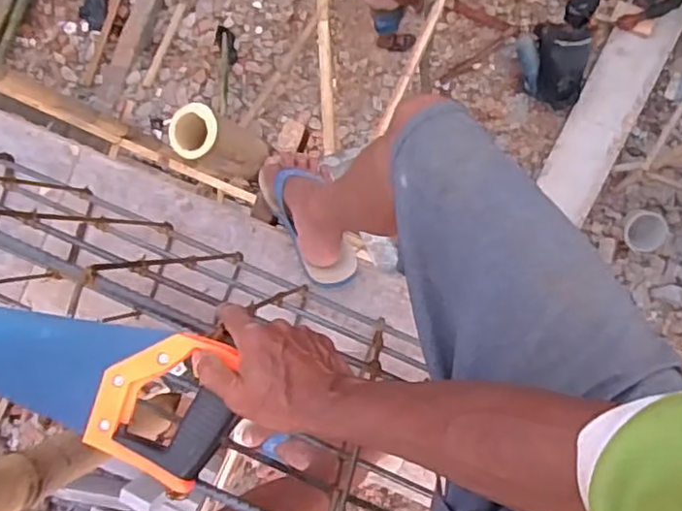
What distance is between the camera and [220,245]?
1.090 meters

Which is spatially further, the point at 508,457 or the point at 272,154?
the point at 272,154

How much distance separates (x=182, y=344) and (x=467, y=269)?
24.0 cm

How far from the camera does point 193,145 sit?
3.002 feet

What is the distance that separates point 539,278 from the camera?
1.603 feet

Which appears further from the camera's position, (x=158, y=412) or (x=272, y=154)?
(x=272, y=154)

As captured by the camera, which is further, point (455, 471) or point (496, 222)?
point (496, 222)

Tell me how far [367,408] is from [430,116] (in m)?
0.263

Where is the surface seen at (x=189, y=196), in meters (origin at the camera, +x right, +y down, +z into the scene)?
(-0.246, -0.097, 1.093)

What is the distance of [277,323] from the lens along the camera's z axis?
0.538m

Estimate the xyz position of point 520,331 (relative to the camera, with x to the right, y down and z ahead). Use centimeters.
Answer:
(13.2, 5.6, 48.2)

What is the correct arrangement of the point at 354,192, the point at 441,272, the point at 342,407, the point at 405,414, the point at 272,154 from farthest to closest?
1. the point at 272,154
2. the point at 354,192
3. the point at 441,272
4. the point at 342,407
5. the point at 405,414

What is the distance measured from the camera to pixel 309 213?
39.73 inches

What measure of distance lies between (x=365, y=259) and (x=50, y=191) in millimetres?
536

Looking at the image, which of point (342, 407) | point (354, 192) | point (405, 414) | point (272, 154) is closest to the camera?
point (405, 414)

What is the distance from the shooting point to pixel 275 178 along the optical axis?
3.563ft

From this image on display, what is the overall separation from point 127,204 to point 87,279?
0.567 meters

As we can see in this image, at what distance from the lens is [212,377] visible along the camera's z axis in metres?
0.515

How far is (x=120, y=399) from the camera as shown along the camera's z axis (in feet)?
1.821

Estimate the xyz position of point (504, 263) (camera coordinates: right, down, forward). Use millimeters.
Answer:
(126, 6, 504)

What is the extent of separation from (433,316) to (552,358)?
112 millimetres

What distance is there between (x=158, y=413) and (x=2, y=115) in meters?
0.728

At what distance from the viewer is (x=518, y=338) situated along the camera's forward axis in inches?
18.96
